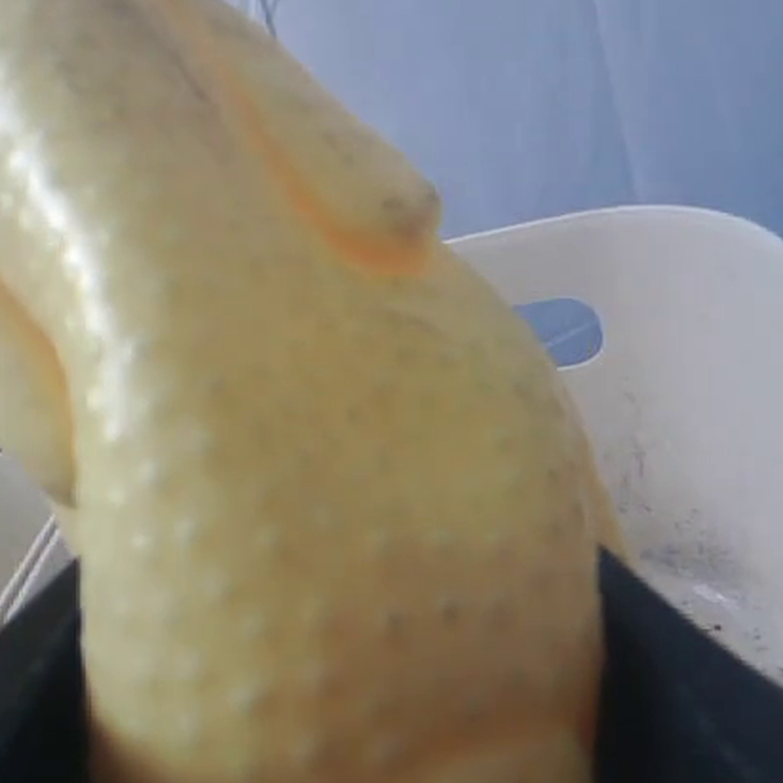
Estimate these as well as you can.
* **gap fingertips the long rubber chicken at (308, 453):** 4 centimetres.
